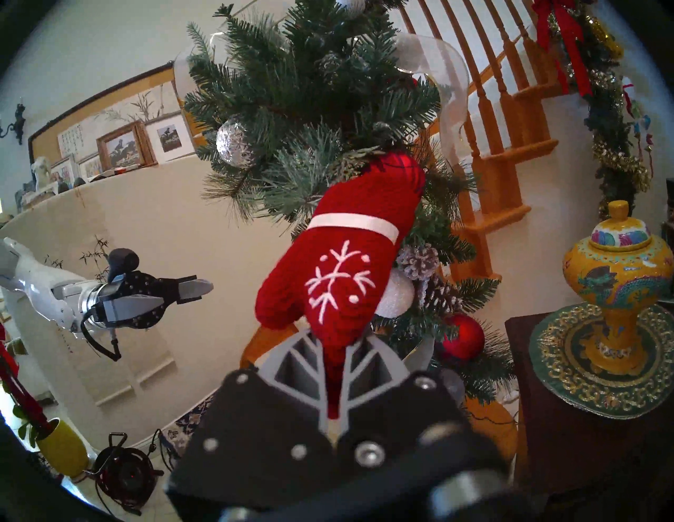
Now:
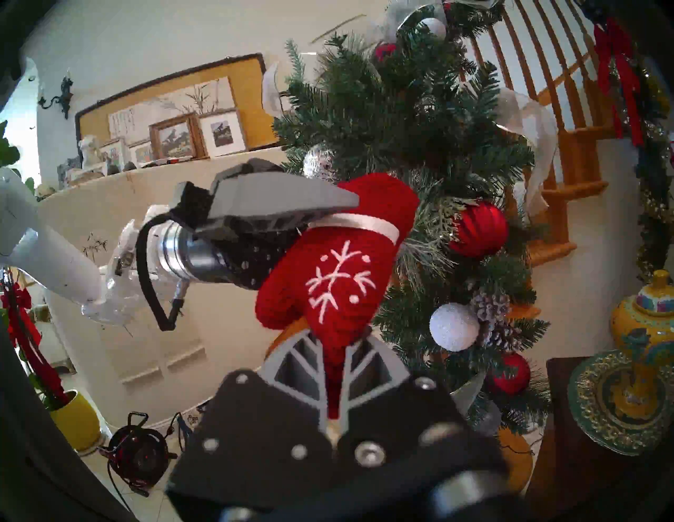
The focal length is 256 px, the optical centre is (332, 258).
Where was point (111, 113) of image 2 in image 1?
[60, 132]
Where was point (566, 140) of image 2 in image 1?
[510, 104]
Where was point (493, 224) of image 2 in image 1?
[404, 173]
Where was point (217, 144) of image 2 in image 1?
[165, 149]
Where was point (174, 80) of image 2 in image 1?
[118, 90]
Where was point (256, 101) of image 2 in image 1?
hidden
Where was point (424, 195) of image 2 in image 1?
[321, 148]
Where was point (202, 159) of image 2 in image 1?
[150, 166]
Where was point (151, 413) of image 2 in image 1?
[129, 432]
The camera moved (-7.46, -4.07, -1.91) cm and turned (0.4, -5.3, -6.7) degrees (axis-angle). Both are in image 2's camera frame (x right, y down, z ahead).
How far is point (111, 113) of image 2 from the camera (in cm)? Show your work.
Same point in image 1: (60, 132)
Lens distortion: too large to triangulate
Estimated depth ≈ 140.2 cm
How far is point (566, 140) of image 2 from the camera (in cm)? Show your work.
Same point in image 1: (510, 104)
Lens distortion: too large to triangulate
Estimated depth ≈ 74.0 cm
